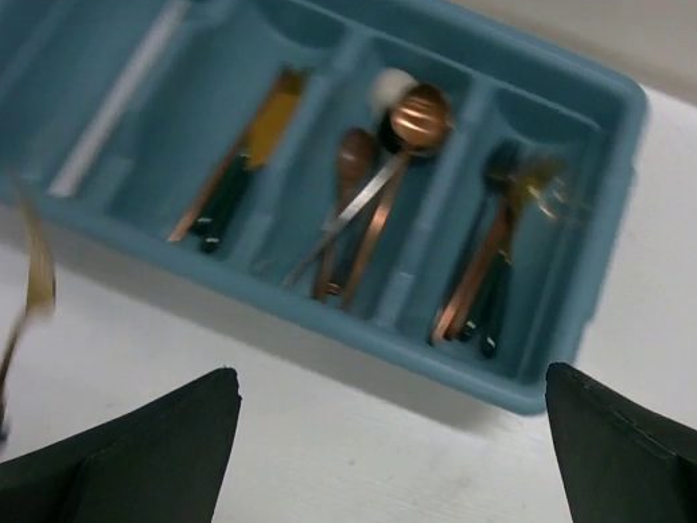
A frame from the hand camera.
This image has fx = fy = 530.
**Which way, left or right, should the copper utensil at (358, 147) be dragged across the image to reach the dark green handle at (490, 342)? Format: JSON**
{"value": "right"}

**Would going 500 mm forward take the gripper's fingertips beyond the copper utensil at (358, 147)? Format: JSON**
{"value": true}

**Starting from the dark green handle at (490, 342), which way in the image do you go to reach the copper utensil at (358, 147): up or down? Format: JSON**
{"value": "up"}

